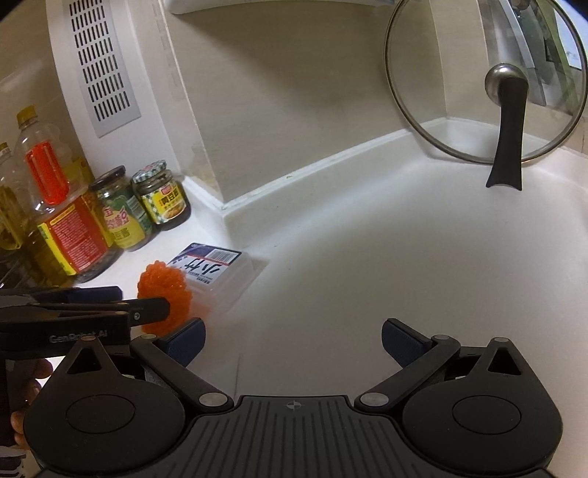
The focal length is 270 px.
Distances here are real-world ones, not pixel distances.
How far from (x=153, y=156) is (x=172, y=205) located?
0.105 meters

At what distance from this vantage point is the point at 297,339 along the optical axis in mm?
198

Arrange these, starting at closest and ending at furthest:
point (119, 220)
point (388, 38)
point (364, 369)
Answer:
point (364, 369) → point (388, 38) → point (119, 220)

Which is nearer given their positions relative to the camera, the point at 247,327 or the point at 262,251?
the point at 247,327

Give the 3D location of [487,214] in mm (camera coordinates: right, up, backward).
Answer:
(228, 46, -259)

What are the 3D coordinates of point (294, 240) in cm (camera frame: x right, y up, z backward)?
(0.4, 1.5, -30.2)

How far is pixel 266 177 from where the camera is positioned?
288 mm

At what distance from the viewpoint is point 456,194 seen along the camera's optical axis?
30.7 cm

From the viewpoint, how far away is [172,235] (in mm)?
385

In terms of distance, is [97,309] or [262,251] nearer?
[97,309]

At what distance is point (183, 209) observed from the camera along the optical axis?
40.8cm

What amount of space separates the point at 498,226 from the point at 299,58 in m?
0.285

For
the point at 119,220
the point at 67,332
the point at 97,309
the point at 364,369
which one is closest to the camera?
the point at 67,332

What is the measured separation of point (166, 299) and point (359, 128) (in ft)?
0.999

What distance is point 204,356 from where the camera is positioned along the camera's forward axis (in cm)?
20.1

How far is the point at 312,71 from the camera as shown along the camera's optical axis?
26.0 centimetres

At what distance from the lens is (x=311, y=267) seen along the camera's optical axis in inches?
10.20

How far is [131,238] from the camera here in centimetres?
36.4

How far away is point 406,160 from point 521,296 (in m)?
0.286

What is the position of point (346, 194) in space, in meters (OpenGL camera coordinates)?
(0.070, 0.076, -0.341)

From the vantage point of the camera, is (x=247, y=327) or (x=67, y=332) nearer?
(x=67, y=332)

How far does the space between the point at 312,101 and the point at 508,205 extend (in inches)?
10.75

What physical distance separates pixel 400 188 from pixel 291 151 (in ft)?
0.522
